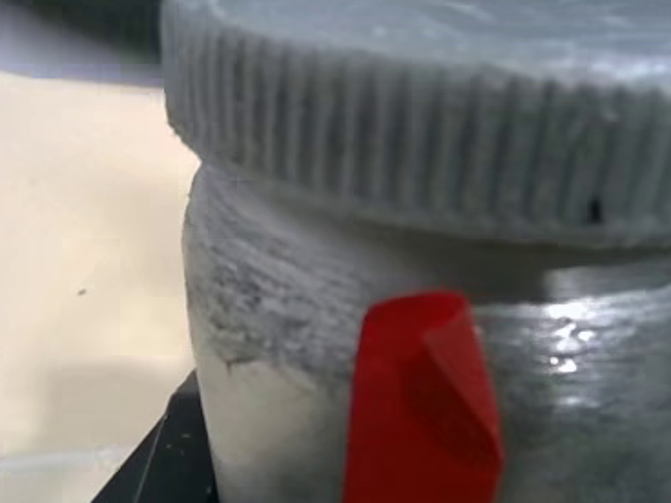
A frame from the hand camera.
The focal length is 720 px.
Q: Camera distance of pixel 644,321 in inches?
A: 2.1 in.
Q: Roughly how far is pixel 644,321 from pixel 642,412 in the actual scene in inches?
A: 0.3 in.
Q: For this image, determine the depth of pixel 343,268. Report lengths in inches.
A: 2.1 in.
